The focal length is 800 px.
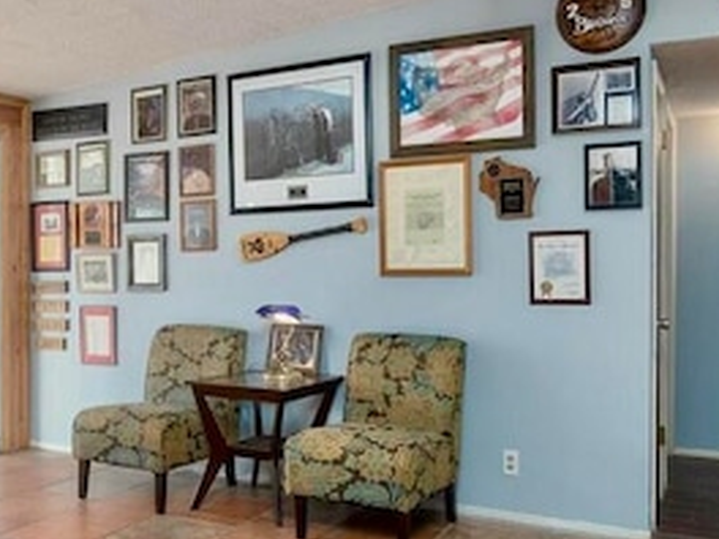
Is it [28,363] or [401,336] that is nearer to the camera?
[401,336]

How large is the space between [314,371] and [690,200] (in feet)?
9.29

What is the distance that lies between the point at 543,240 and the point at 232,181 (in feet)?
6.01

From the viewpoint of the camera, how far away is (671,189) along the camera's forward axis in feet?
16.7

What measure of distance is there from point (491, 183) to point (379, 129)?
680 mm

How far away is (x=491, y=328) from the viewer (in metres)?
3.93

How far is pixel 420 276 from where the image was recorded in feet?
13.4

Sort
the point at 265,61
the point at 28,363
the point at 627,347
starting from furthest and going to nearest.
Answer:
the point at 28,363
the point at 265,61
the point at 627,347

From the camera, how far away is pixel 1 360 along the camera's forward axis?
17.4ft

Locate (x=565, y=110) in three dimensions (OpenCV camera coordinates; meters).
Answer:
(0.93, -0.73, 3.77)

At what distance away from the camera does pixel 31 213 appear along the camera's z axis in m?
5.45

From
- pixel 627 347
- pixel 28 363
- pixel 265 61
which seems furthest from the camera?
pixel 28 363

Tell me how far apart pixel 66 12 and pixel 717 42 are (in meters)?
3.04

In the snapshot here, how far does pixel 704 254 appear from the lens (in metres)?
5.34

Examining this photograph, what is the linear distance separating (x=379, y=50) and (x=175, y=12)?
1058 millimetres

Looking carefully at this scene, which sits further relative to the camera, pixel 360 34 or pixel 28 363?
pixel 28 363

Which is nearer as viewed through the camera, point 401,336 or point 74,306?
point 401,336

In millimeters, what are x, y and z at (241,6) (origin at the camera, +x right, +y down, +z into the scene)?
(-605, -1313, 4015)

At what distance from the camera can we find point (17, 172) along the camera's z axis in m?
5.41

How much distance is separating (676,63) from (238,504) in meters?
3.10

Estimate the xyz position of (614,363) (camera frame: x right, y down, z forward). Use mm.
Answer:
(1139, 429, 3702)

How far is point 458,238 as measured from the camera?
398 centimetres

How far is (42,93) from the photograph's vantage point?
5.35 metres
